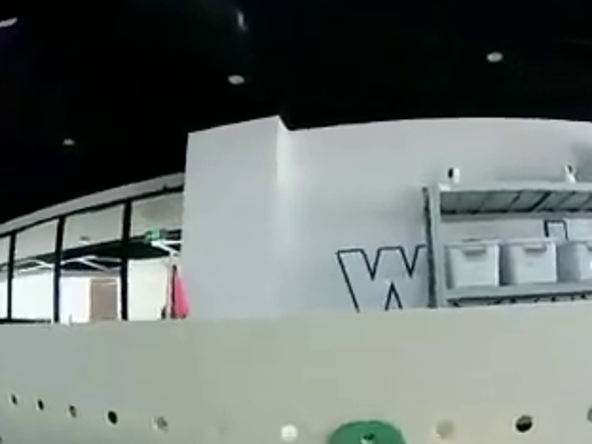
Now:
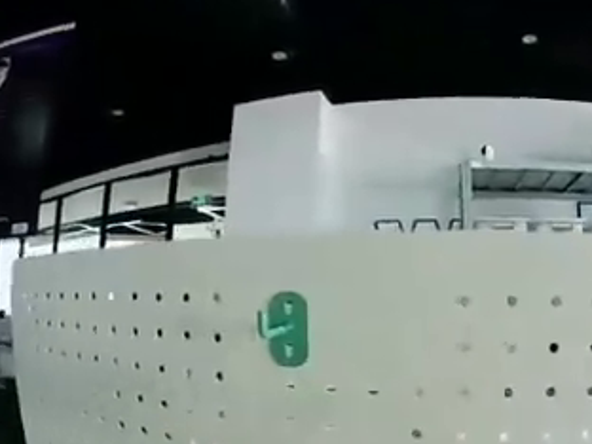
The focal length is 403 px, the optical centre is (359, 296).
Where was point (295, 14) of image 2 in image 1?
[252, 36]
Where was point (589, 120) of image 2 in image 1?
[555, 136]
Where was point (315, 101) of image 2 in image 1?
[273, 127]
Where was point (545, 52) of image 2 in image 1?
[509, 69]
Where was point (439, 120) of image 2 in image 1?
[401, 144]
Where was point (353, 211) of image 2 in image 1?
[315, 241]
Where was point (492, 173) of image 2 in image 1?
[459, 196]
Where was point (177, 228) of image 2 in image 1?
[132, 263]
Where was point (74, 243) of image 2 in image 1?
[30, 281]
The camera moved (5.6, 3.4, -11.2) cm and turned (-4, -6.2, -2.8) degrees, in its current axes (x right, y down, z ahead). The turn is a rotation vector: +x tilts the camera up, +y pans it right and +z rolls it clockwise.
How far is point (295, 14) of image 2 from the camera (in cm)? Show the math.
Same point in image 1: (252, 36)
Lens distortion: too large to triangulate
Estimated depth ≈ 206.0 cm
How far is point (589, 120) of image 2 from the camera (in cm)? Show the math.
Same point in image 1: (555, 136)
Lens distortion: too large to triangulate
Estimated depth ≈ 240.4 cm
